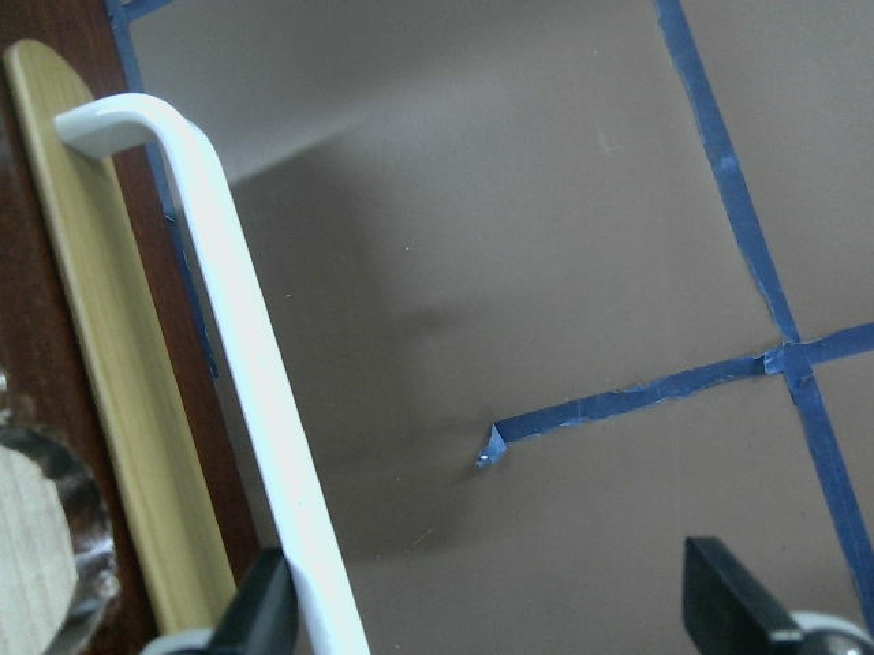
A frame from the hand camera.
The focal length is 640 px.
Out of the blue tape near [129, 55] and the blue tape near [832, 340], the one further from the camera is the blue tape near [129, 55].
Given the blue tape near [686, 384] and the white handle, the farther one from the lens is the blue tape.
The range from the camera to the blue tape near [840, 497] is 23.7 cm.
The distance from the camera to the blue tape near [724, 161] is 24.9 cm.
